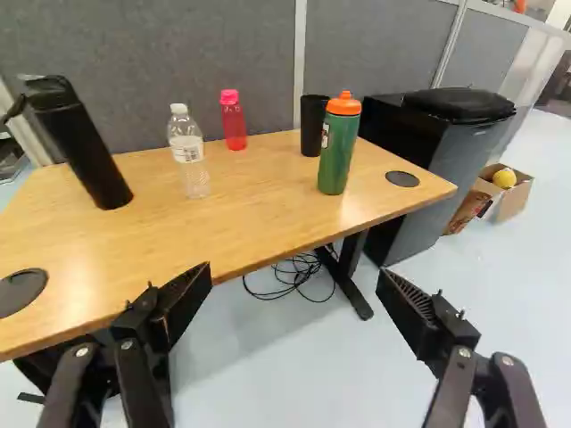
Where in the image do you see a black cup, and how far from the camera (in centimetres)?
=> x=313, y=125, 63.4 centimeters
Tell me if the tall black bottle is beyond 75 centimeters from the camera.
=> no
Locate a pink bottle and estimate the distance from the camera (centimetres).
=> x=234, y=123, 67.2 centimeters
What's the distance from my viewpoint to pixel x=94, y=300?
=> 31.0 centimeters
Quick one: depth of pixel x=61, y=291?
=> 31.7 centimeters
